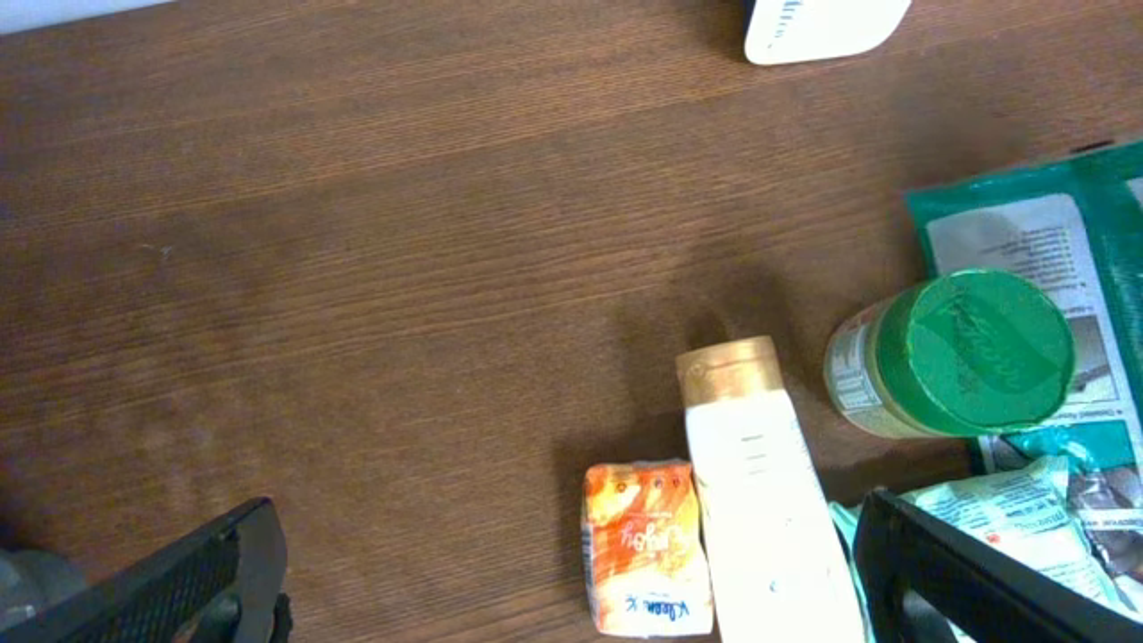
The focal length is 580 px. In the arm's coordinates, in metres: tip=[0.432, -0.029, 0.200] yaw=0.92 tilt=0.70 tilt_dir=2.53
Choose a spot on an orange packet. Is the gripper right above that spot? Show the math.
Orange packet: pixel (645, 561)
Where the gripper would land: (583, 490)
Error right in the image ≈ 0.029 m
Error up in the image ≈ -0.030 m
Image right, in the arm's axes = (cos(yaw), sin(yaw)) = (cos(0.92), sin(0.92)) = (0.606, 0.796)
Image up, in the arm's axes = (-sin(yaw), cos(yaw)) = (-0.796, 0.606)
Move = error right * image right + error up * image up = 0.029 * (0.606, 0.796) + (-0.030) * (-0.796, 0.606) = (0.041, 0.005) m
Goal = tip + move = (0.432, -0.029) + (0.041, 0.005) = (0.473, -0.024) m
Length of the move = sqrt(0.041^2 + 0.005^2) = 0.041 m
Lined up (within 0.02 m)? 0.041 >= 0.02, so no
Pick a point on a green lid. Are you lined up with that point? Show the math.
Green lid: pixel (974, 349)
Where the gripper would land: (583, 490)
Error right in the image ≈ 0.155 m
Error up in the image ≈ 0.057 m
Image right, in the arm's axes = (cos(yaw), sin(yaw)) = (cos(0.92), sin(0.92)) = (0.606, 0.796)
Image up, in the arm's axes = (-sin(yaw), cos(yaw)) = (-0.796, 0.606)
Move = error right * image right + error up * image up = 0.155 * (0.606, 0.796) + 0.057 * (-0.796, 0.606) = (0.049, 0.158) m
Goal = tip + move = (0.432, -0.029) + (0.049, 0.158) = (0.481, 0.129) m
Length of the move = sqrt(0.049^2 + 0.158^2) = 0.165 m
Lined up (within 0.02 m)? 0.165 >= 0.02, so no
